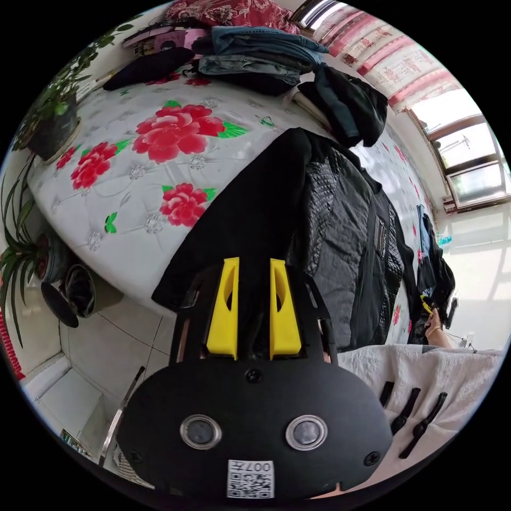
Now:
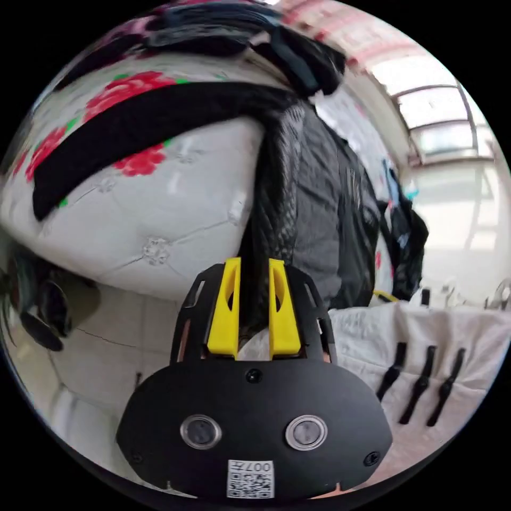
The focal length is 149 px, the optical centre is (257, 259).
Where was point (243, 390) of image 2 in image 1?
on the gripper
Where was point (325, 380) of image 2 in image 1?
on the gripper
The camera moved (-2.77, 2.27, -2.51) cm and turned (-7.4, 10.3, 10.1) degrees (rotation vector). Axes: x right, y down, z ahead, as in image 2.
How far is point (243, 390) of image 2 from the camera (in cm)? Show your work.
In image 1: it moves with the camera, so can't triangulate
Depth by eye ≈ 4.0 cm
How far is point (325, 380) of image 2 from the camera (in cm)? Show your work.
In image 1: it moves with the camera, so can't triangulate
Depth by eye ≈ 4.2 cm
